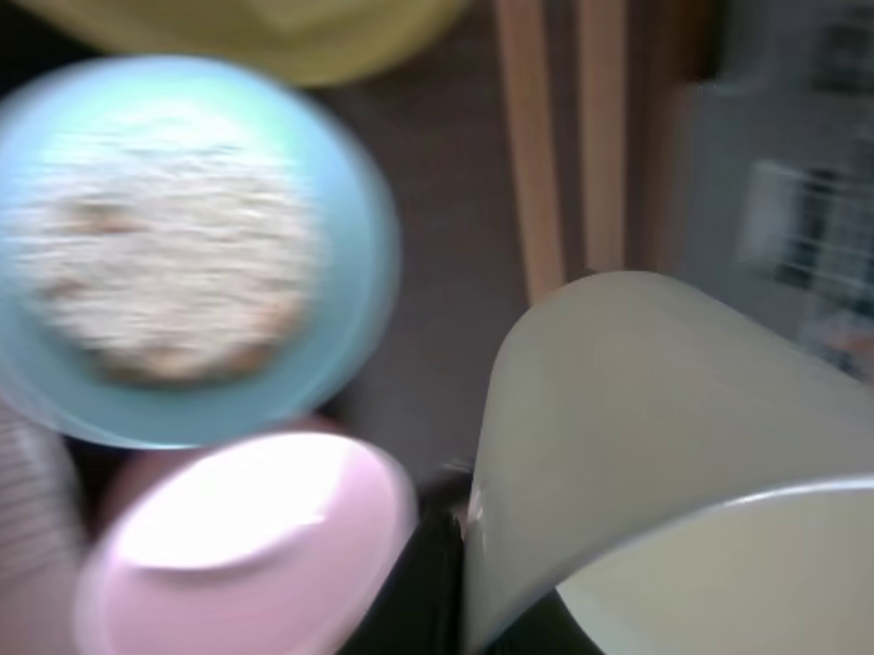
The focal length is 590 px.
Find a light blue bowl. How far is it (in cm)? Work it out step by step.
Position in the image: (35, 370)
Opposite edges: (162, 57), (162, 448)
Span in the image = 448 - 57 = 391 px
True span: about 12.4 cm
Depth = focal length * true span / span in the image = 590 * 12.4 / 391 = 18.7 cm
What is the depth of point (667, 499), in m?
0.061
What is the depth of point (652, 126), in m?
0.318
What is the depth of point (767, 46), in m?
0.284
